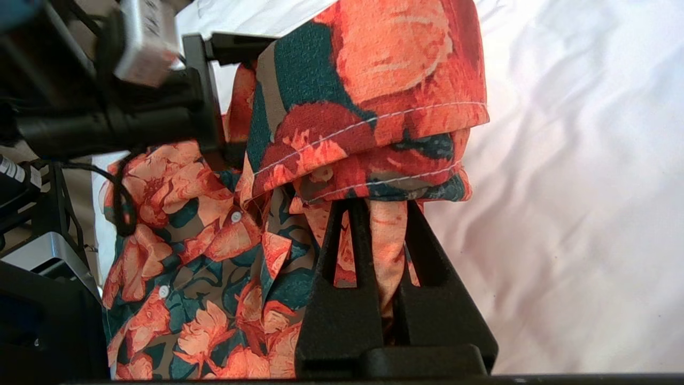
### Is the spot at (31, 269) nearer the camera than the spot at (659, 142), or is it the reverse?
The spot at (659, 142), I think.

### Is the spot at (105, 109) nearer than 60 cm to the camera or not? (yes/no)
Yes

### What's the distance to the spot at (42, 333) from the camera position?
Maybe 39.9 cm.

